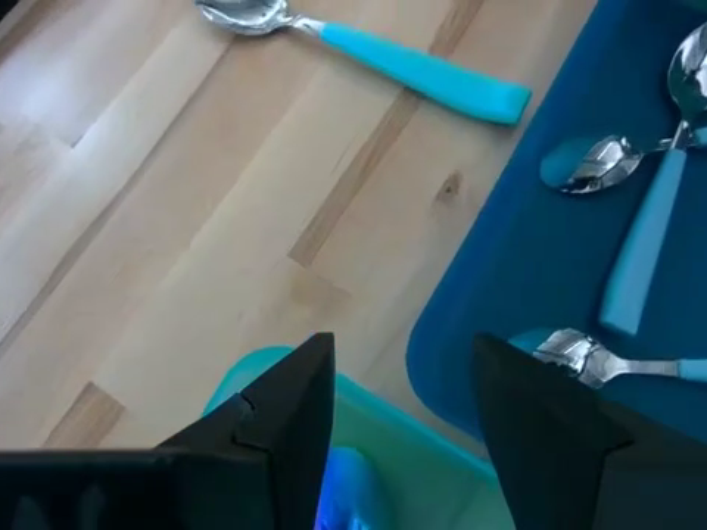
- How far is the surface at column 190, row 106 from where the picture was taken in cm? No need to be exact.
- 25 centimeters
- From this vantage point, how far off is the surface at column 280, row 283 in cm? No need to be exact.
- 22 centimeters
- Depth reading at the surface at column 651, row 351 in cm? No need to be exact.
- 19 centimeters
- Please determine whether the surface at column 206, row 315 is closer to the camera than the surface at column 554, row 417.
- no
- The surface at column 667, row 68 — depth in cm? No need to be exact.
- 23 centimeters
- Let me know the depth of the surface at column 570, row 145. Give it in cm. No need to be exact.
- 22 centimeters
